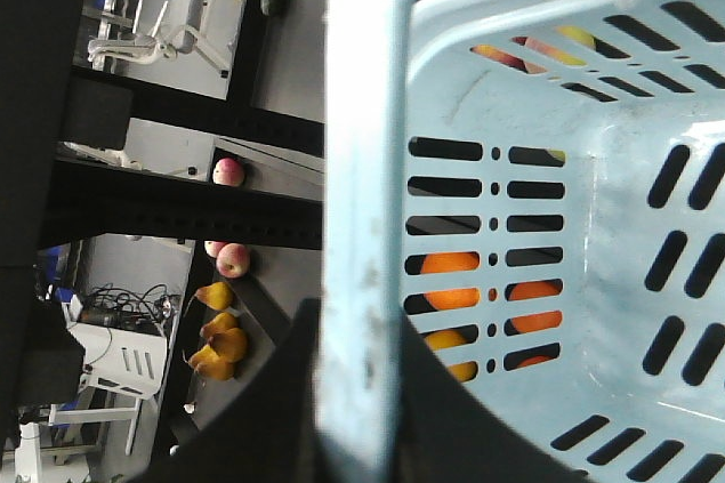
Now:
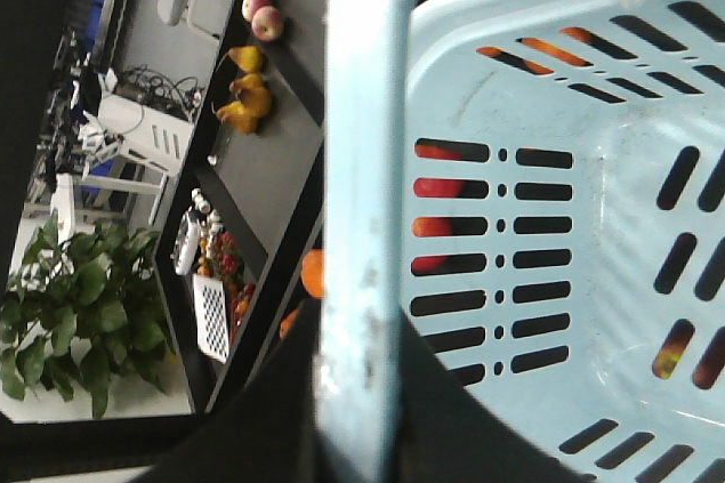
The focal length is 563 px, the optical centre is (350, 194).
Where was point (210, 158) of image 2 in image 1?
[187, 406]
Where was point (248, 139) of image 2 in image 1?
[226, 385]
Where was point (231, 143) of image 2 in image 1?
[207, 389]
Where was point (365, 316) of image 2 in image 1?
moved
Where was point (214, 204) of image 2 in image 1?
hidden
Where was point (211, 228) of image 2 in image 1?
out of view
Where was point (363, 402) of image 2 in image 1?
moved
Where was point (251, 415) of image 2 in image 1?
on the gripper
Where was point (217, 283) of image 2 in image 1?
out of view
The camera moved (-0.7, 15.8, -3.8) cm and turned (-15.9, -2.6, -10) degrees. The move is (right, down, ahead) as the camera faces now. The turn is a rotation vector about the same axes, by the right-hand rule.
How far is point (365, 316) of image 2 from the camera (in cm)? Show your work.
Match in image 1: it moved, so can't triangulate
Depth by eye ~ 8.1 cm
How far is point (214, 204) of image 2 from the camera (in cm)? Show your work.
Match in image 1: hidden, so can't triangulate
Depth by eye ~ 151.7 cm
